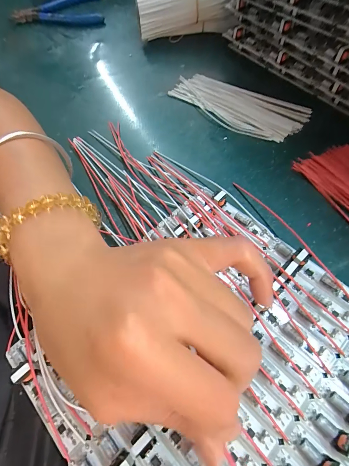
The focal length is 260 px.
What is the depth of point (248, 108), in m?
0.27
